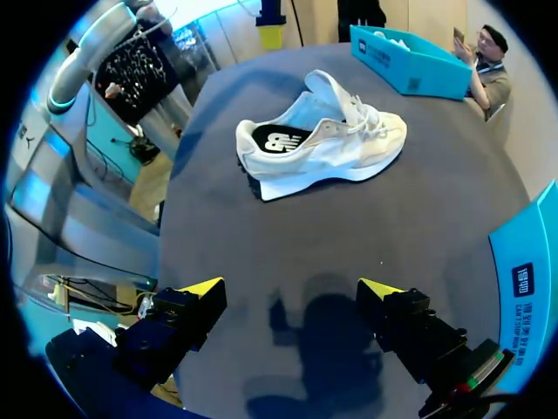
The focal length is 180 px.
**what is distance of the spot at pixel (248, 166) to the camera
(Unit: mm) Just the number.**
236

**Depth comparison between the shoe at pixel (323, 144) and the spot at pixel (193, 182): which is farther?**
spot at pixel (193, 182)

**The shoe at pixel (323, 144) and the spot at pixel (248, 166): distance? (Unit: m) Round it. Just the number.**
0.10

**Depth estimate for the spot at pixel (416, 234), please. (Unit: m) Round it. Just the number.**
0.23

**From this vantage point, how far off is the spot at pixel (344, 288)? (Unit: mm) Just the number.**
225

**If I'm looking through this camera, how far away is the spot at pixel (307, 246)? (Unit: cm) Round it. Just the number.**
26

